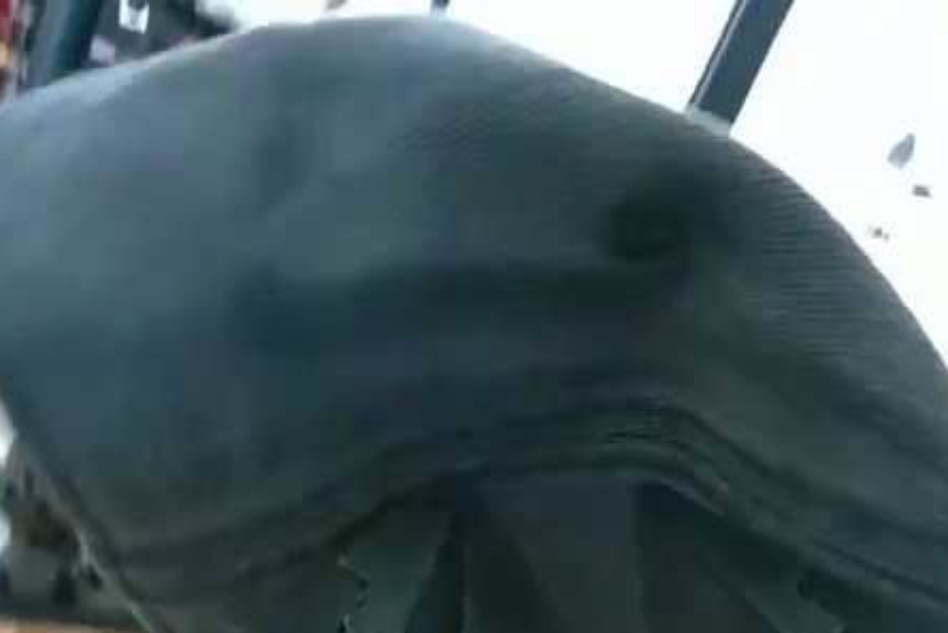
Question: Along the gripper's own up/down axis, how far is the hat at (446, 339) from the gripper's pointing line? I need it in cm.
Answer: up 2.9 cm

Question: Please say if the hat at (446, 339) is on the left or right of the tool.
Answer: left

